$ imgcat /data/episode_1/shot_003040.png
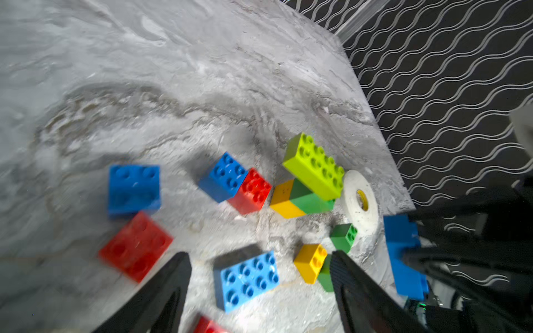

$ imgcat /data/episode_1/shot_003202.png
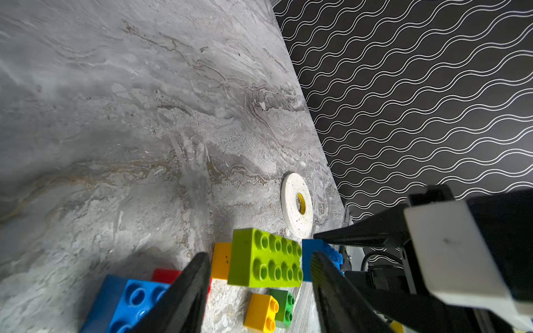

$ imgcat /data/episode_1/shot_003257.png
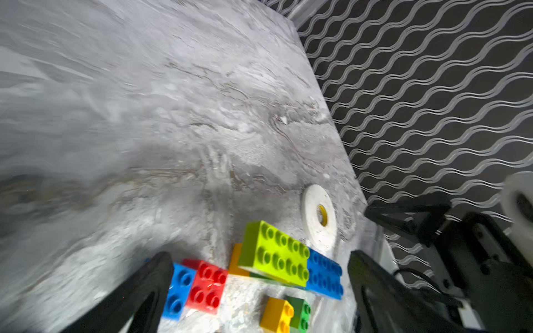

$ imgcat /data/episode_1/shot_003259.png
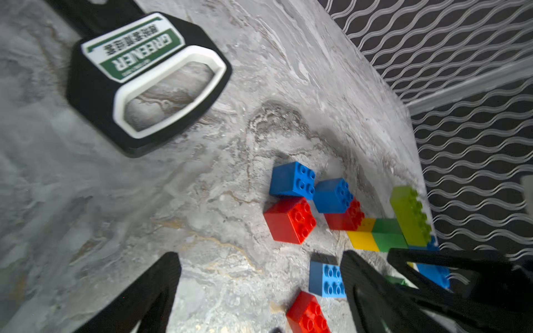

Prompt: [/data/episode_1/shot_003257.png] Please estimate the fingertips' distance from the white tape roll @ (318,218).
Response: 31.7 cm away.

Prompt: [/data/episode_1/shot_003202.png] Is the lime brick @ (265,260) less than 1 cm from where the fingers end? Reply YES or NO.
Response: NO.

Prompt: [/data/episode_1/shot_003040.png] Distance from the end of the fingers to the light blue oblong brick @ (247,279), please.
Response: Roughly 10.4 cm.

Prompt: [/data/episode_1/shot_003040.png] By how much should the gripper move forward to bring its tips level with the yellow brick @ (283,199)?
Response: 12.2 cm ahead.

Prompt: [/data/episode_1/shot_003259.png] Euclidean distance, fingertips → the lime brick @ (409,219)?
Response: The gap is 22.0 cm.

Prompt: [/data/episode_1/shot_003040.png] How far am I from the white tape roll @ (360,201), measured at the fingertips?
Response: 35.9 cm, roughly.

